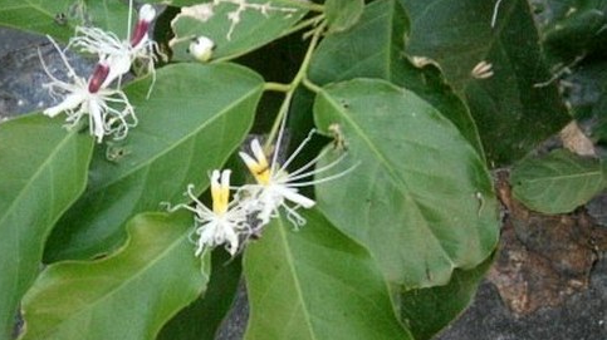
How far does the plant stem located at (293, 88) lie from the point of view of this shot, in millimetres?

Estimated at 633 mm.

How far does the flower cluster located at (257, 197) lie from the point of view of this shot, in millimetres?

Estimated at 605 mm.

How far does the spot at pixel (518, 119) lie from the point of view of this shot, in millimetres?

Estimated at 735 mm.

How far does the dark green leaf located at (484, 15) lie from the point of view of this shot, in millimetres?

Estimated at 734 mm.

